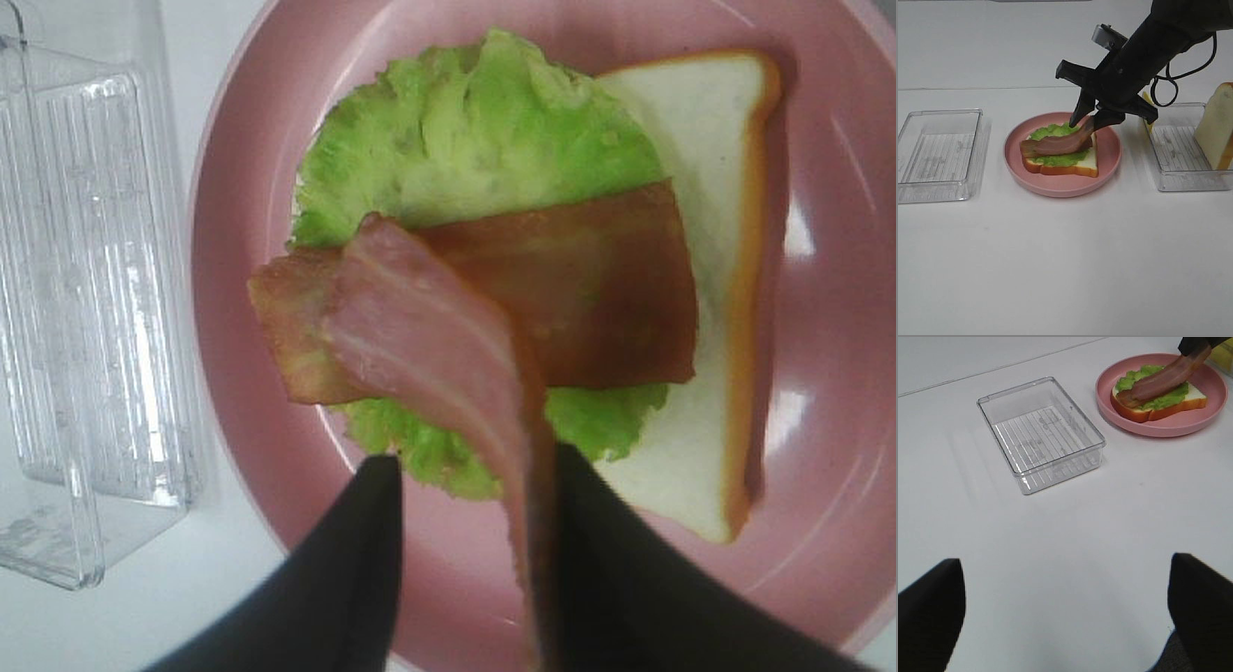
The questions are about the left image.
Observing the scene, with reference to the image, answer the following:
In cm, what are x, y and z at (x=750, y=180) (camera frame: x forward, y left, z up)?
(18.5, -6.1, 3.1)

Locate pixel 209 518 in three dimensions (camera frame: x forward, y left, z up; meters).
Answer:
(0.324, 0.084, -0.065)

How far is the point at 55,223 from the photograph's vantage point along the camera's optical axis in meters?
0.316

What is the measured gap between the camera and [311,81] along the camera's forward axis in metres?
0.246

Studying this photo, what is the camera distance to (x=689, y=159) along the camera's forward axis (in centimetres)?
18.6

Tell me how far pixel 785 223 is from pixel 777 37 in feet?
0.130

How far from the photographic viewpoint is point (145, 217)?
0.976 ft

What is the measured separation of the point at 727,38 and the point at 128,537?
0.255 m

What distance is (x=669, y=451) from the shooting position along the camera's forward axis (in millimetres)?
203

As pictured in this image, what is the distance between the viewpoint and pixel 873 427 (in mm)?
205

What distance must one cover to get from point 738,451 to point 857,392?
0.031 metres

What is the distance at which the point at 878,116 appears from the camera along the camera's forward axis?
19.1 cm

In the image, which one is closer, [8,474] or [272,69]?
[272,69]

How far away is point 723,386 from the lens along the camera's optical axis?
19.5 cm

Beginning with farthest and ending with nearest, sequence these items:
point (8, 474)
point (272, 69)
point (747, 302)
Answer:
point (8, 474) > point (272, 69) > point (747, 302)

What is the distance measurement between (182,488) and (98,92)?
0.448 ft

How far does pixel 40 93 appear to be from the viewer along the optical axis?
0.309m

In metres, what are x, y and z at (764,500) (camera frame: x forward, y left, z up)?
(0.220, -0.076, -0.039)

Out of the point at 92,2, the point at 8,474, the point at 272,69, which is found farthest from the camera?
the point at 8,474

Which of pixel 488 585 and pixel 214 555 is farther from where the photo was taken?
pixel 214 555

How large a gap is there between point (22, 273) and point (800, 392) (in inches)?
10.43

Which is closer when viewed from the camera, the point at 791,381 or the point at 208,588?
the point at 791,381
